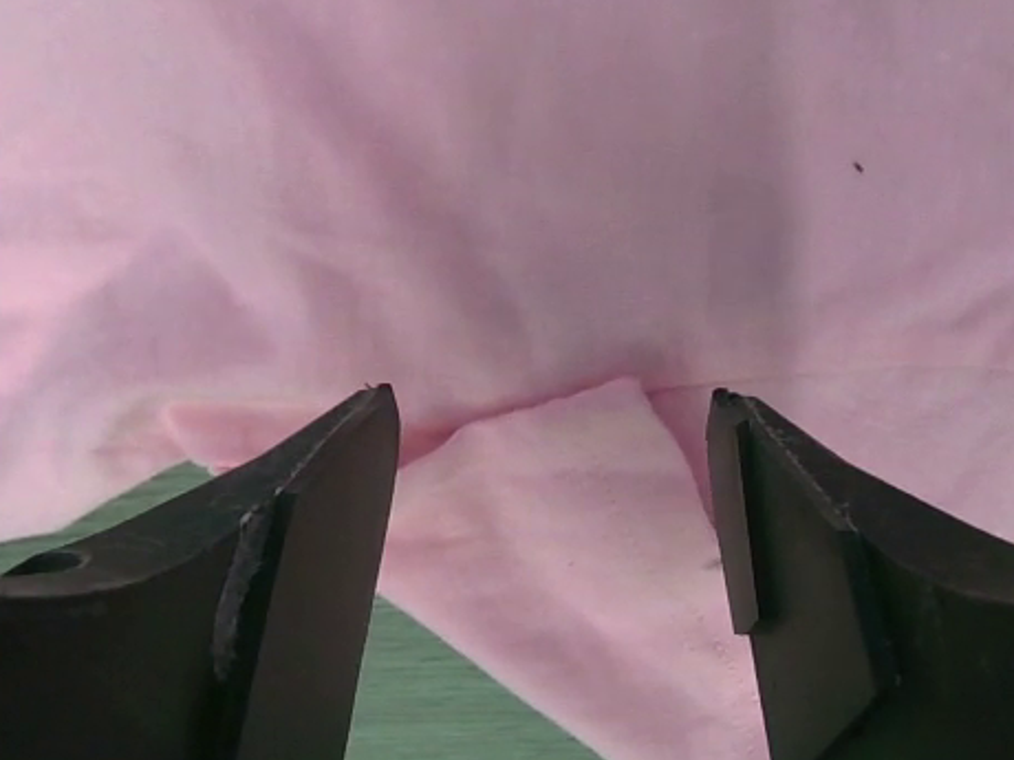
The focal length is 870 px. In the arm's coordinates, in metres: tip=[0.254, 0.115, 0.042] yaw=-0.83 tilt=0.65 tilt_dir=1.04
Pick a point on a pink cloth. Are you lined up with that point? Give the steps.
Pink cloth: at (558, 113)
Going straight down, the gripper lands at: (591, 363)
Error right in the image ≈ -0.007 m
Error up in the image ≈ 0.051 m
Image right, in the arm's axes = (cos(yaw), sin(yaw)) = (cos(-0.83), sin(-0.83)) = (0.675, -0.738)
Image up, in the arm's axes = (-sin(yaw), cos(yaw)) = (0.738, 0.675)
Move = error right × image right + error up × image up = -0.007 × (0.675, -0.738) + 0.051 × (0.738, 0.675) = (0.033, 0.040) m
Target = tip + move = (0.254, 0.115) + (0.033, 0.040) = (0.287, 0.155) m
Distance to move = √(0.033² + 0.040²) = 0.052 m
Lined up (within 0.02 m)? 0.052 ≥ 0.02, so no
